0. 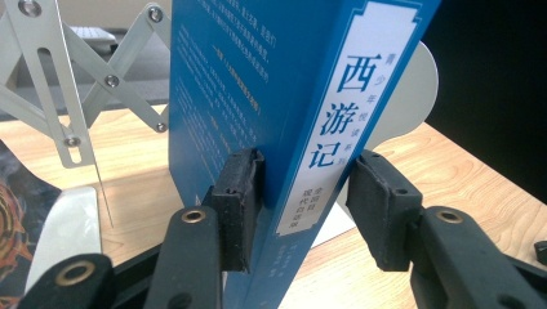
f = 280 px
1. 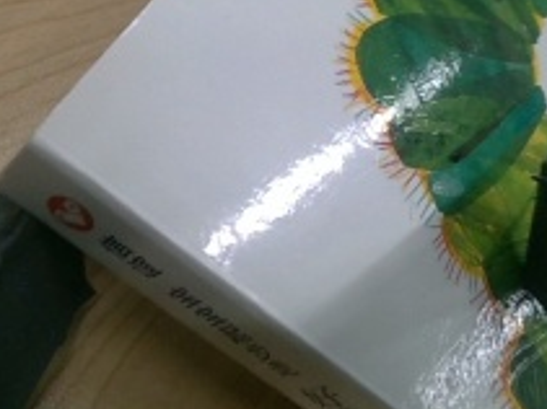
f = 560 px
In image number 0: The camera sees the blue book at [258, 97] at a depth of 9.1 cm.
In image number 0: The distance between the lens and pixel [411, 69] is 20.3 cm.
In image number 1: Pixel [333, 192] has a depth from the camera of 8.2 cm.
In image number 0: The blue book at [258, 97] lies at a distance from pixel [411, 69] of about 16.0 cm.
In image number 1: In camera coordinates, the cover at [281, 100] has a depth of 8.1 cm.
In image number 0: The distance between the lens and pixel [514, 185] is 39.5 cm.
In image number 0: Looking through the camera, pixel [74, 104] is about 20.1 cm away.
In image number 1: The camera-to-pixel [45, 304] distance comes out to 7.7 cm.
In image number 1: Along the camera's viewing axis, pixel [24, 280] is 7.1 cm out.
